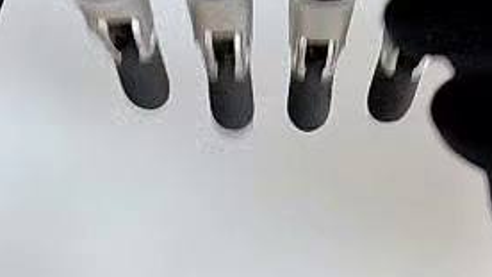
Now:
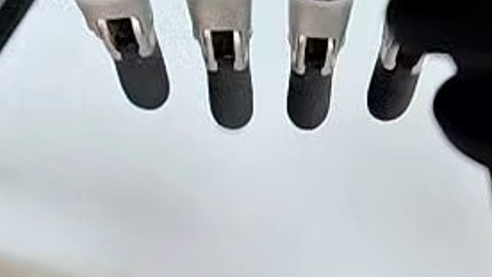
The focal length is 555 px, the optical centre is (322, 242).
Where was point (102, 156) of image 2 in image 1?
[82, 235]
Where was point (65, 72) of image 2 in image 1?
[26, 147]
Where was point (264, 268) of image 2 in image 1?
out of view
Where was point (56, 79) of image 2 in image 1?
[20, 155]
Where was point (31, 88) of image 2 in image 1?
out of view
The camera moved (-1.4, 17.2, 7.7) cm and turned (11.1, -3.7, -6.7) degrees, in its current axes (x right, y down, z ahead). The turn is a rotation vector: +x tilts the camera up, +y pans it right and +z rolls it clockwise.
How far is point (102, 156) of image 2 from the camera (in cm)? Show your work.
Match in image 1: (82, 235)
Lens distortion: small
Corrected for the turn = (82, 235) rotated by (-11.1, 3.7, 6.7) degrees = (117, 316)
Disparity in y = 316 - 156 = 160 px
Pixels from centre = 316 - 242 = 74 px
Depth = (focal length * move down - pixels from centre * move ahead) / disparity = (555 * 17.2 - 74 * 7.7) / 160 = (9546 - 569.8) / 160 = 8976.2 / 160 = 56.1 cm
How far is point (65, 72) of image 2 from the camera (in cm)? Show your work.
Match in image 1: (26, 147)
Lens distortion: small
Corrected for the turn = (26, 147) rotated by (-11.1, 3.7, 6.7) degrees = (82, 226)
Disparity in y = 226 - 72 = 154 px
Pixels from centre = 226 - 242 = -16 px
Depth = (focal length * move down - pixels from centre * move ahead) / disparity = (555 * 17.2 - (-16) * 7.7) / 154 = (9546 - (-123.2)) / 154 = 9669.2 / 154 = 62.8 cm
